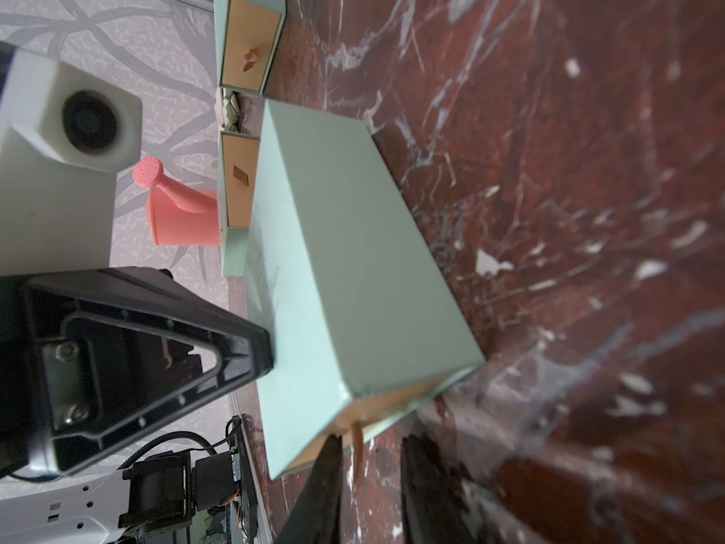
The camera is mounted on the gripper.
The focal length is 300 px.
Please verify whether the lens is less than 50 mm from the spot at pixel [31, 98]. Return a boolean.
Answer:
False
Please verify whether the lens is less than 120 mm from the spot at pixel [249, 171]. Return a boolean.
Answer:
False
Please verify whether the lens is less than 92 mm from the spot at pixel [534, 256]. Return a boolean.
Answer:
True
